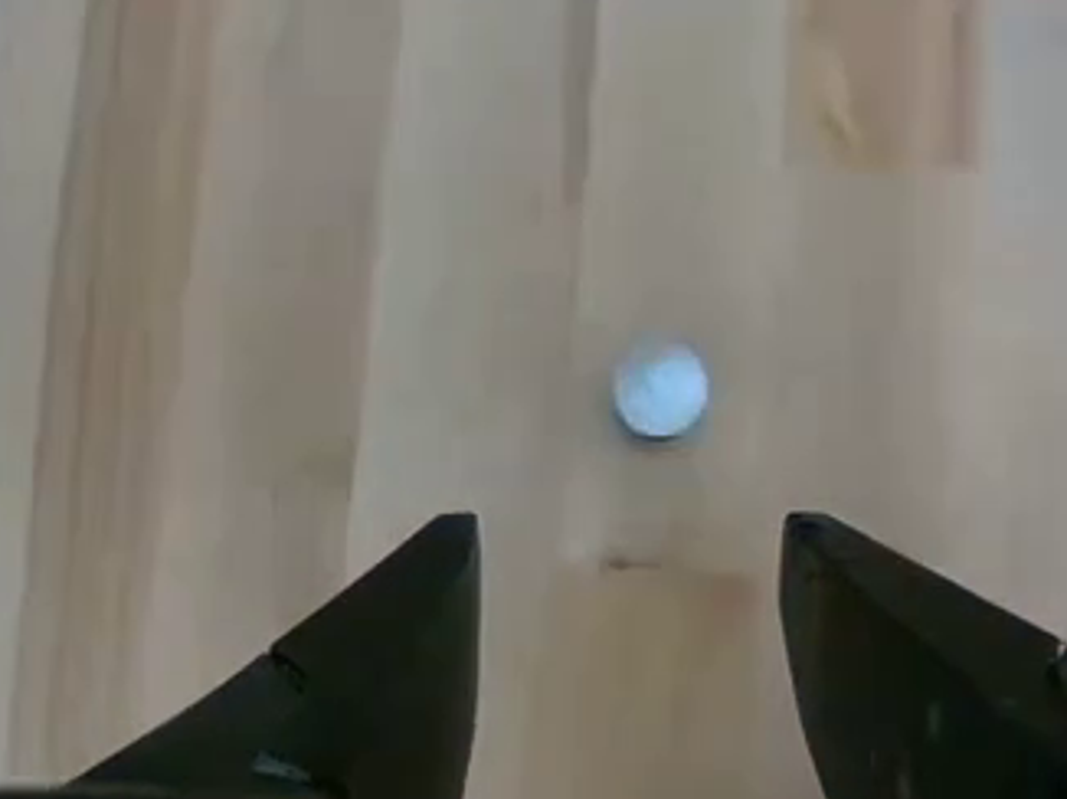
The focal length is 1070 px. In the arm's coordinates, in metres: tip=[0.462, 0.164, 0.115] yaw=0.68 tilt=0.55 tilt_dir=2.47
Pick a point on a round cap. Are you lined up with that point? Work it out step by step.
Round cap: at (659, 394)
Going straight down, the gripper lands at: (677, 575)
Error right in the picture ≈ -0.003 m
Error up in the picture ≈ 0.039 m
Picture right, in the arm's axes = (cos(yaw), sin(yaw)) = (cos(0.68), sin(0.68)) = (0.778, 0.629)
Picture up, in the arm's axes = (-sin(yaw), cos(yaw)) = (-0.629, 0.778)
Move = error right × picture right + error up × picture up = -0.003 × (0.778, 0.629) + 0.039 × (-0.629, 0.778) = (-0.027, 0.028) m
New position = tip + move = (0.462, 0.164) + (-0.027, 0.028) = (0.435, 0.192) m
Length of the move = √((-0.027)² + 0.028²) = 0.039 m
Lined up (within 0.02 m)? 0.039 ≥ 0.02, so no
